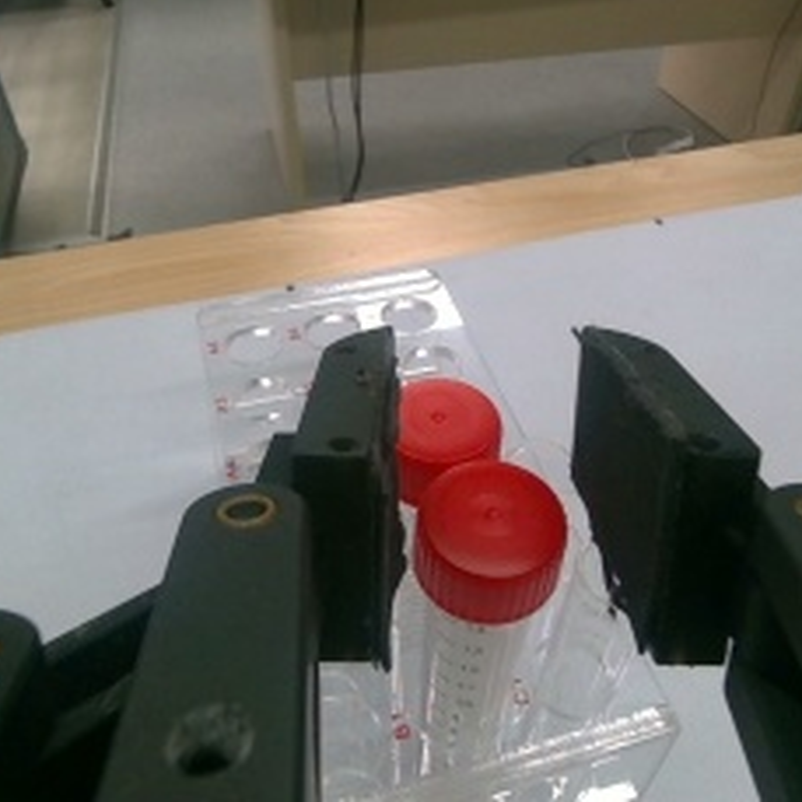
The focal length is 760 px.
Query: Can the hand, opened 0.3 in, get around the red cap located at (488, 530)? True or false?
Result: False.
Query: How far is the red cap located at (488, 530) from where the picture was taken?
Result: It's roughly 3.7 in from the lens.
